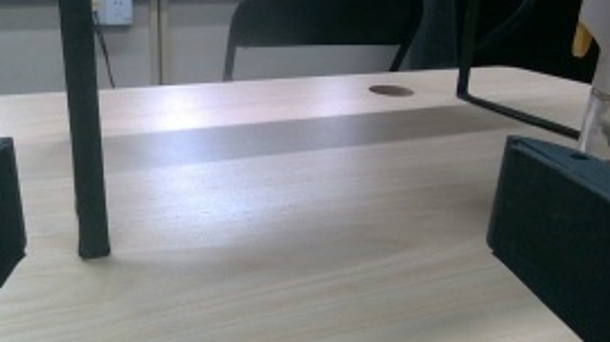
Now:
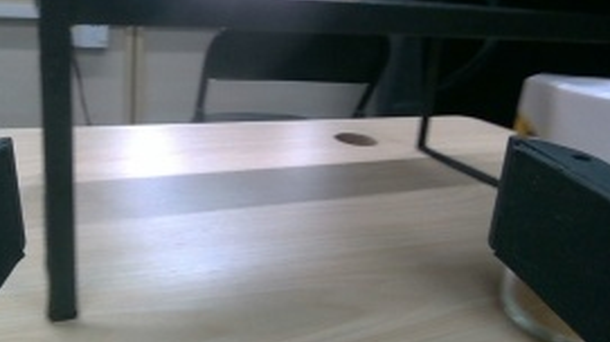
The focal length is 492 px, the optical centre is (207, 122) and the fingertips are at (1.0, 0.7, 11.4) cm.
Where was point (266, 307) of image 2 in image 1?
[304, 243]
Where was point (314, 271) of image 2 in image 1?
[353, 209]
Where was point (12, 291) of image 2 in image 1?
[44, 233]
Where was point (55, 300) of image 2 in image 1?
[85, 240]
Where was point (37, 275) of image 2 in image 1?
[69, 218]
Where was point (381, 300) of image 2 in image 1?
[427, 234]
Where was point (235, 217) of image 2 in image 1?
[268, 162]
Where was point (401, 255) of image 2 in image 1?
[446, 193]
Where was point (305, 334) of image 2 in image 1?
[346, 267]
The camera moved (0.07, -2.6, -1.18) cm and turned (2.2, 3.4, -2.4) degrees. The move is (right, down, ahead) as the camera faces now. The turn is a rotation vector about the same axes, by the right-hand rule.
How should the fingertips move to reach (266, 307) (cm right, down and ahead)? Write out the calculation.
Match in image 1: (304, 243)
Lens distortion: small
Corrected for the turn = (304, 243) rotated by (-2.2, -3.4, 2.4) degrees = (269, 265)
Shift in y = 265 - 307 = -42 px
Pixels from centre = 265 - 122 = 143 px
Depth = (focal length · move down - pixels from centre · move ahead) / shift = (492 · (-2.6) - 143 · (-1.18)) / (-42) = (-1279.2 - (-168.74)) / (-42) = -1110.46 / (-42) = 26.4 cm
Right of the camera = (x - centre x) · depth / focal length = (266 - 207) · 26.4 / 492 = 3.2 cm
Down from the camera = (y - centre y) · depth / focal length = (307 - 122) · 26.4 / 492 = 9.9 cm
From the fingertips = (right, down, depth) - fingertips = (3.2, 9.9, 26.4) - (1.0, 0.7, 11.4) = (2.2, 9.2, 15.0) cm
Between the fingers? no
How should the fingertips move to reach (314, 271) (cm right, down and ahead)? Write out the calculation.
Match in image 1: (353, 209)
Lens distortion: small
Corrected for the turn = (353, 209) rotated by (-2.2, -3.4, 2.4) degrees = (319, 233)
Shift in y = 233 - 271 = -38 px
Pixels from centre = 233 - 122 = 111 px
Depth = (focal length · move down - pixels from centre · move ahead) / shift = (492 · (-2.6) - 111 · (-1.18)) / (-38) = (-1279.2 - (-130.98)) / (-38) = -1148.22 / (-38) = 30.2 cm
Right of the camera = (x - centre x) · depth / focal length = (314 - 207) · 30.2 / 492 = 6.6 cm
Down from the camera = (y - centre y) · depth / focal length = (271 - 122) · 30.2 / 492 = 9.1 cm
From the fingertips = (right, down, depth) - fingertips = (6.6, 9.1, 30.2) - (1.0, 0.7, 11.4) = (5.6, 8.4, 18.8) cm
Between the fingers? no
